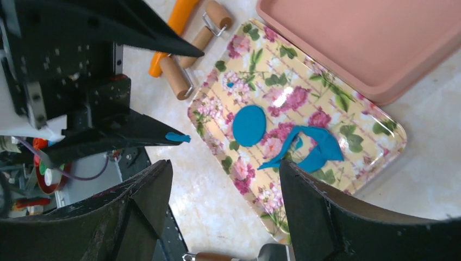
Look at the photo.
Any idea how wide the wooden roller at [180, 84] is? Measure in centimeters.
3.5 centimeters
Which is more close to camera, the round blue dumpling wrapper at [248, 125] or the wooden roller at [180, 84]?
the round blue dumpling wrapper
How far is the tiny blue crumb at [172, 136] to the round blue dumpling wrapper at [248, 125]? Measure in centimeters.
15.5 centimeters
